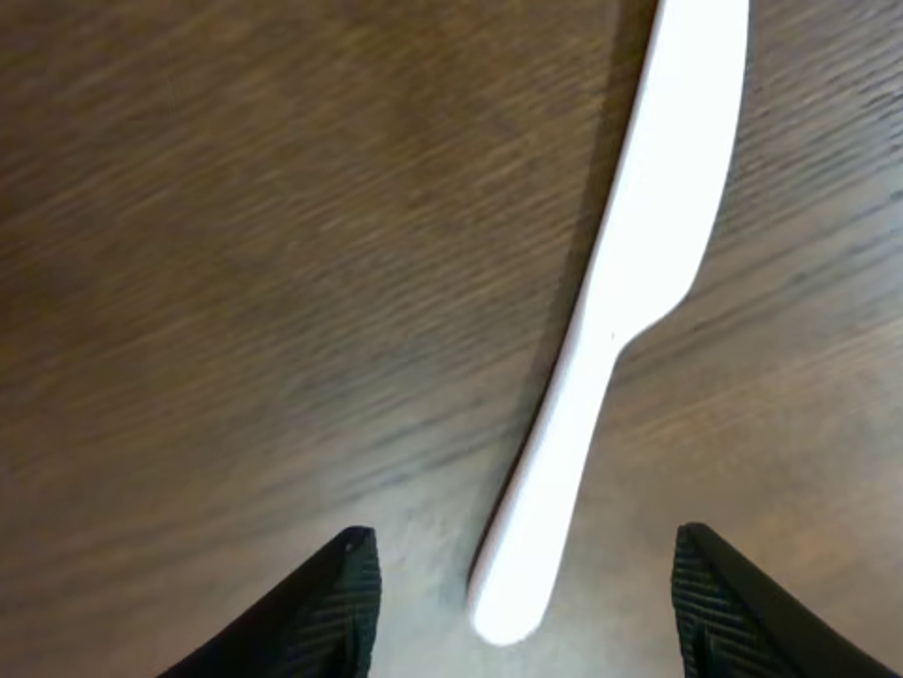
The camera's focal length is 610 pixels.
Operator: If the arm must grab whichever item is horizontally nearer the right edge of the image, which does it take, the white plastic knife at 665,200 or the white utensil handle at 518,564?
Robot: The white plastic knife
Operator: Turn the picture a quarter turn counterclockwise: would the white utensil handle at 518,564 be below or above the white plastic knife at 665,200?
Robot: Below
Operator: If you crop this photo from the top edge downward, is the white utensil handle at 518,564 the last of the two to be cut away, compared with the white plastic knife at 665,200?
Robot: Yes
